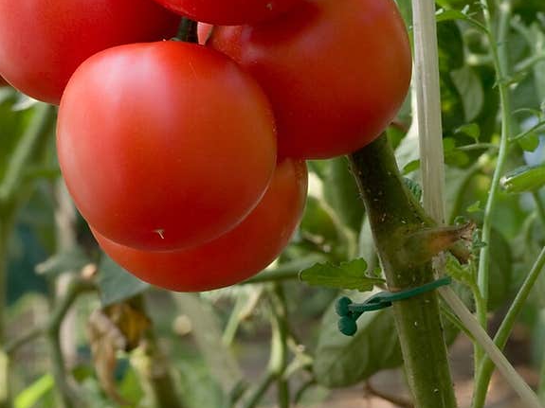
Q: Give me a length estimate for the green plant tie located at (378, 302). Reply in plain English.
A: About 3.7 cm, I think.
